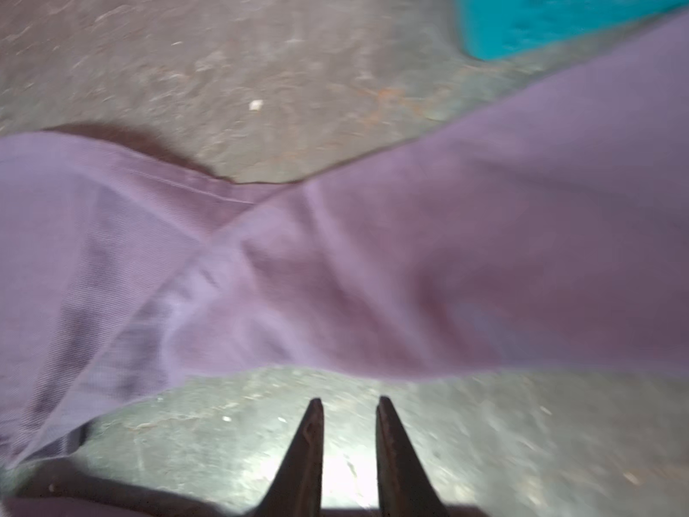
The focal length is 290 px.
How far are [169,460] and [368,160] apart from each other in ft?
0.73

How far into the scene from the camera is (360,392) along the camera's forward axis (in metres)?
0.17

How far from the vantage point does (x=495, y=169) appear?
161 mm

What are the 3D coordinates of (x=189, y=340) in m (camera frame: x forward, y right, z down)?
(0.197, -0.104, 0.051)

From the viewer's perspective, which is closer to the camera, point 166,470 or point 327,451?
point 327,451

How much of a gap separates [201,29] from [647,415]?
36.0 centimetres

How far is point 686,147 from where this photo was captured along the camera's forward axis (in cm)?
14.0

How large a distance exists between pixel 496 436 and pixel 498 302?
0.06 metres

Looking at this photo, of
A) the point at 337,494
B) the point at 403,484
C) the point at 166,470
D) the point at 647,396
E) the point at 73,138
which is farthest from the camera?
the point at 73,138

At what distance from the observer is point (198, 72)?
0.22 meters

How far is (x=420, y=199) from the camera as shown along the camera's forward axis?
0.557ft

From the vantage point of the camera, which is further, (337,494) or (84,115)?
(84,115)

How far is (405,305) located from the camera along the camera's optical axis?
165 millimetres

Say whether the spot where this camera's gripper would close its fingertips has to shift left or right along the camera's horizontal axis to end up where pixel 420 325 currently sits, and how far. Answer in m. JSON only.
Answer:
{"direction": "right", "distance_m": 0.043}

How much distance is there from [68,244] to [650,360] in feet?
1.26

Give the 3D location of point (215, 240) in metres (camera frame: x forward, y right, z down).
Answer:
(0.200, -0.088, -0.012)

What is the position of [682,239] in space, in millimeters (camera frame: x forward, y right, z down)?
(137, 161, -8)

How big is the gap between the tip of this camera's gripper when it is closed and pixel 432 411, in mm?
83

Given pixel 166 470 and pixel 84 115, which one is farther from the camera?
pixel 84 115

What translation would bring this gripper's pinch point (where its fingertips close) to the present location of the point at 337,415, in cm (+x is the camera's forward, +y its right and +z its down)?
(7.4, -0.3, 3.6)

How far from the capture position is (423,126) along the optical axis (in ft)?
0.57

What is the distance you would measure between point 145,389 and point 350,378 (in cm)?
14.6

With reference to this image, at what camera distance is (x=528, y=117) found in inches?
6.28

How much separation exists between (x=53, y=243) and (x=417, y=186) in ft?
0.96

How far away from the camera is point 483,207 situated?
0.527 ft

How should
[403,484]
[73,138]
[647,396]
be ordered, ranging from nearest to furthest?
[403,484] < [647,396] < [73,138]

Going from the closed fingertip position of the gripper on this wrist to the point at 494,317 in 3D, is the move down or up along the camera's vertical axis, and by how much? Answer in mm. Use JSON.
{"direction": "up", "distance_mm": 19}
